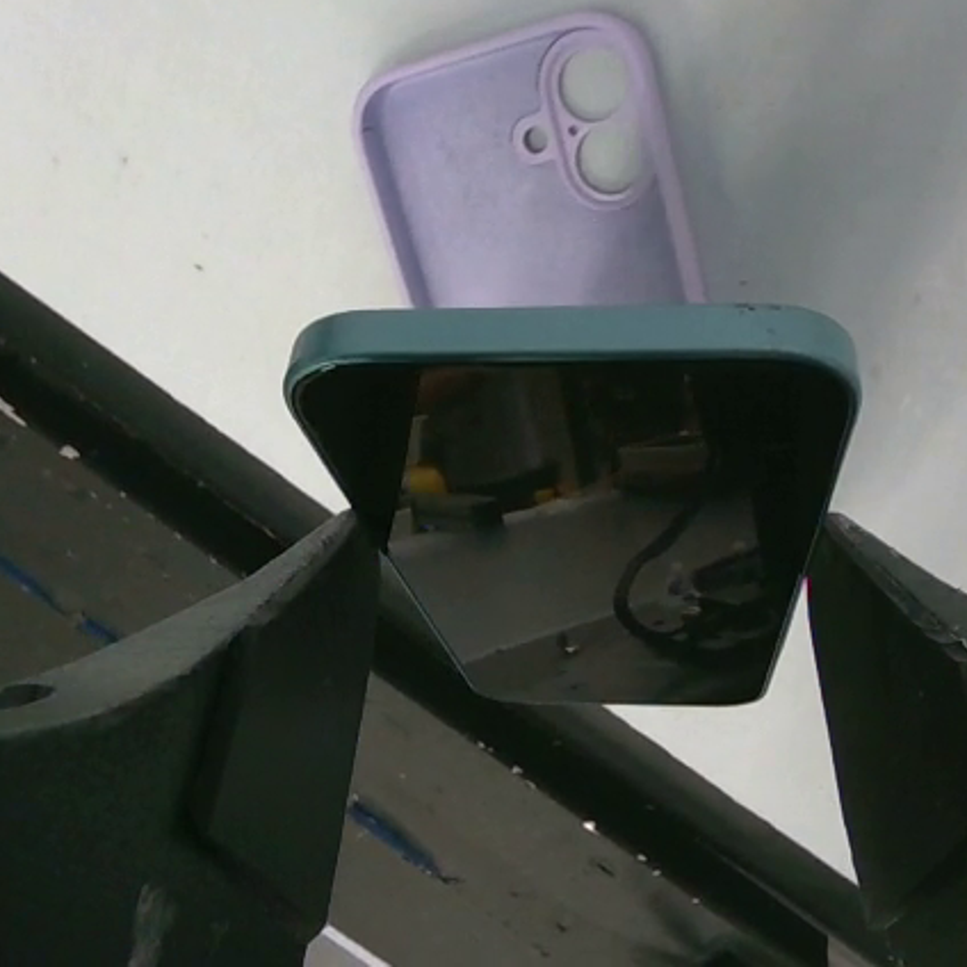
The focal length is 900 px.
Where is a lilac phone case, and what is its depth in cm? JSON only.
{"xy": [493, 220], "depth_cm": 23.0}
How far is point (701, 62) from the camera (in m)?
0.205
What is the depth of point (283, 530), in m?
0.288
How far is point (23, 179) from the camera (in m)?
0.256
